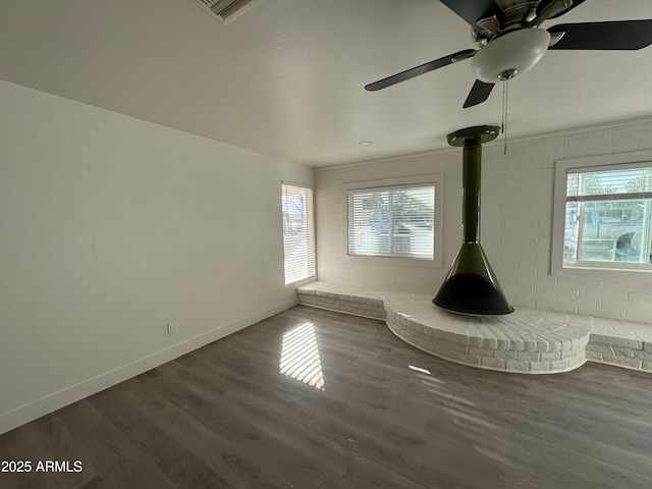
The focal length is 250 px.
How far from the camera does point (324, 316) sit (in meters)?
4.00

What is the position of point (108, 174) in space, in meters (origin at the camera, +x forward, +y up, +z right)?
(2.29, 0.63, -1.97)

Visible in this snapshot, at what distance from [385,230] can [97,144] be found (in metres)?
3.69

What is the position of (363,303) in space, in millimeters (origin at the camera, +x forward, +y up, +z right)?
(3926, -907, 576)

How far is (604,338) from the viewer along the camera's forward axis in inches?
98.3

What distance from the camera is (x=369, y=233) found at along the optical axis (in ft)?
14.5

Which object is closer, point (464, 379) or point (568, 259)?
point (464, 379)

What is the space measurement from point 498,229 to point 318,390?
3.03 m

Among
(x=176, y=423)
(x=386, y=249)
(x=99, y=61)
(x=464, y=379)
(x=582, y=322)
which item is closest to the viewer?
(x=99, y=61)

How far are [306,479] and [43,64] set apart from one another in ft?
9.77

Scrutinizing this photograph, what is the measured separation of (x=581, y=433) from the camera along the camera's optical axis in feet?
5.68

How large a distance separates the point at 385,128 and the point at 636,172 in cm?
276

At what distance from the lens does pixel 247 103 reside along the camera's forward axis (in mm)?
2143

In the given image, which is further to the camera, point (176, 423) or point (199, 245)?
point (199, 245)

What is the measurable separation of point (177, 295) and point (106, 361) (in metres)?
0.79

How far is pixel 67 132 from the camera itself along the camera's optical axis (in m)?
2.07

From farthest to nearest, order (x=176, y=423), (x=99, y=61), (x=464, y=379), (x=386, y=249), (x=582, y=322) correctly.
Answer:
(x=386, y=249), (x=582, y=322), (x=464, y=379), (x=176, y=423), (x=99, y=61)

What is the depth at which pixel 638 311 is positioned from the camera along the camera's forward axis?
9.10 ft

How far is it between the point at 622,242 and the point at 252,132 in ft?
14.4

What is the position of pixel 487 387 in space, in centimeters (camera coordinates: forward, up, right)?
(224, -126, 143)

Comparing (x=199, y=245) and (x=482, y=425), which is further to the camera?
(x=199, y=245)

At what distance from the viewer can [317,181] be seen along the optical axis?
15.8ft

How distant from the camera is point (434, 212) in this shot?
379 cm
